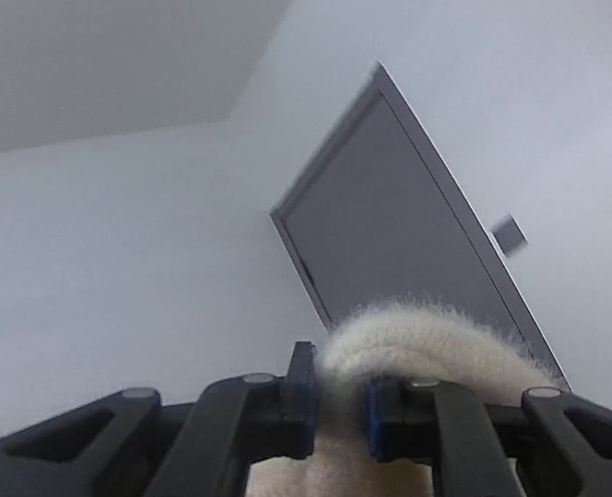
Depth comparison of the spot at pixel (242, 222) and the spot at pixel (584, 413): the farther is the spot at pixel (242, 222).
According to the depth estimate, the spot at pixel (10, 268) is 1.9 m from the camera.
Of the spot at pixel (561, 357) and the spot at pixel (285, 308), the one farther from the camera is the spot at pixel (285, 308).
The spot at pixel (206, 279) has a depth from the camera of 2.2 m.
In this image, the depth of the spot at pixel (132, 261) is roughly 2.1 m.
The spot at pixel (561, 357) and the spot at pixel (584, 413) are 1.5 m apart.
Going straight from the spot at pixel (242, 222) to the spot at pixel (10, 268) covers 1.0 m.
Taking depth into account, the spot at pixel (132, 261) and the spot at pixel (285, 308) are 0.7 m apart.
